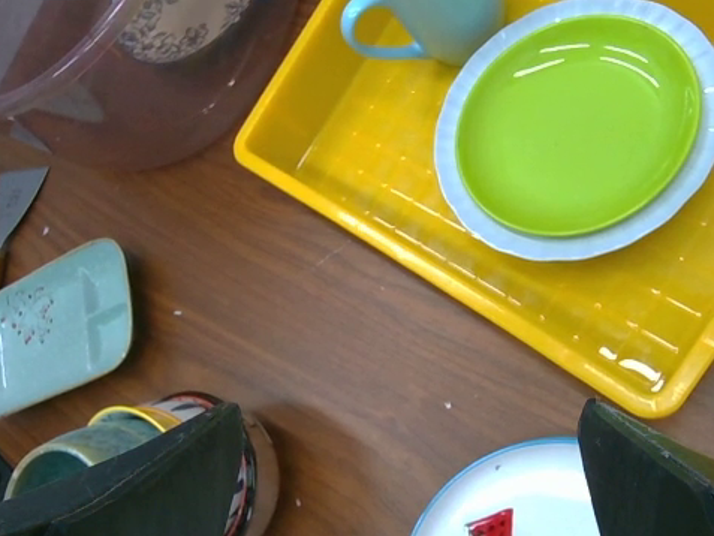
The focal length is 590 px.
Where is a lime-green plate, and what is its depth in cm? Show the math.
Position in the image: (577, 126)
Edges: (464, 182), (693, 68)
Apparent span = √((693 - 464)² + (182 - 68)²) = 256 px
Actual span ≈ 15.0 cm
Distance from the camera = focal length · actual span / apparent span = 590 · 15.0 / 256 = 34.6 cm
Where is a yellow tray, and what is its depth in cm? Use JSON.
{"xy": [636, 319], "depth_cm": 37.0}
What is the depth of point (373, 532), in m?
0.419
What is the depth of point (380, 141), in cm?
47.3
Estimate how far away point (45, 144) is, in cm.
52.7
